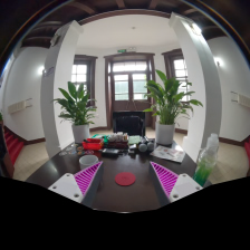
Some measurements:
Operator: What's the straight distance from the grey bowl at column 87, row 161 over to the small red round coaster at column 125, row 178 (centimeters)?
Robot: Somewhere around 18.7 cm.
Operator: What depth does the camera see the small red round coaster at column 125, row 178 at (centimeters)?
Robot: 37.7 cm.
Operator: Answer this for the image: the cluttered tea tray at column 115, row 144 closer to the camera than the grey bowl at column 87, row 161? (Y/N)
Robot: N.
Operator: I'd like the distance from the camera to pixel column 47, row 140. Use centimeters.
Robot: Estimated at 124.7 cm.
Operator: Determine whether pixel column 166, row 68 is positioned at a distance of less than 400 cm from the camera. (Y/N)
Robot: Y.
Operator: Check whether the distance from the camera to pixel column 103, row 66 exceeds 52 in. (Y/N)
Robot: Y.
